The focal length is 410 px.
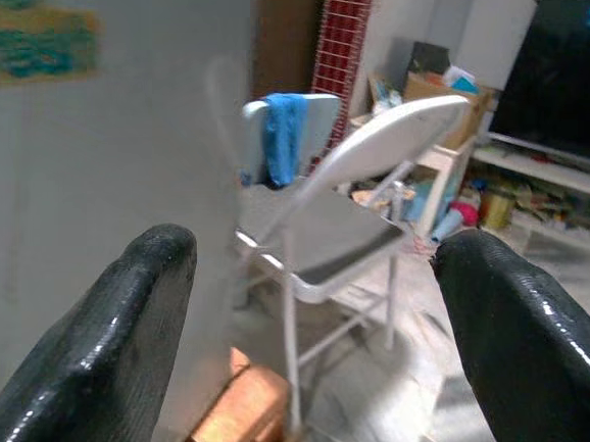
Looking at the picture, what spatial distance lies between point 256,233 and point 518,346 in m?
0.809

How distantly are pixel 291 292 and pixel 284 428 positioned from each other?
30.7 centimetres

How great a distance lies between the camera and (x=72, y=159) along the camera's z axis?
323mm

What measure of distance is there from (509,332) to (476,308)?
12 millimetres

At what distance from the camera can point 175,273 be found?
8.5cm

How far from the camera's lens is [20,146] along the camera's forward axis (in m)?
0.281

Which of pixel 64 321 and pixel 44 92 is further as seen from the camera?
pixel 44 92

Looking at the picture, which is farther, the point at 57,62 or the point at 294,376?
the point at 294,376

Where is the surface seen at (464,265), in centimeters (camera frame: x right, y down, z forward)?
(3.6, 1.0, 9.0)

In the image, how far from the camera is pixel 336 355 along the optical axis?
3.691 feet

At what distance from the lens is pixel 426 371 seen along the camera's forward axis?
1.126m

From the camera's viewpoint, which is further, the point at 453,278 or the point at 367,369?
the point at 367,369

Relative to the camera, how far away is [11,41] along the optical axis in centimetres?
25.5

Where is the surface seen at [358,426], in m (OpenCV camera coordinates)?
(0.147, 0.473, 0.957)

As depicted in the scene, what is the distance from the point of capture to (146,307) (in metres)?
0.068

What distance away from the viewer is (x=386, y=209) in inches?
44.60

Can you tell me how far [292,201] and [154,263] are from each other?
0.653 metres

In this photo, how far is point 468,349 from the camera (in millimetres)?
88

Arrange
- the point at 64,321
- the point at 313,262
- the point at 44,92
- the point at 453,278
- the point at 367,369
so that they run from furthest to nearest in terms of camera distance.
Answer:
the point at 367,369
the point at 313,262
the point at 44,92
the point at 453,278
the point at 64,321

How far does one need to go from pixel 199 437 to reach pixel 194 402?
73mm

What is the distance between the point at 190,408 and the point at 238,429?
0.108 meters

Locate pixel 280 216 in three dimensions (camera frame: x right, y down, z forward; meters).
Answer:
(-0.027, -0.008, 0.753)

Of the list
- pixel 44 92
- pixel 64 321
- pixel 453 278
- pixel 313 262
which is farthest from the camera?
pixel 313 262
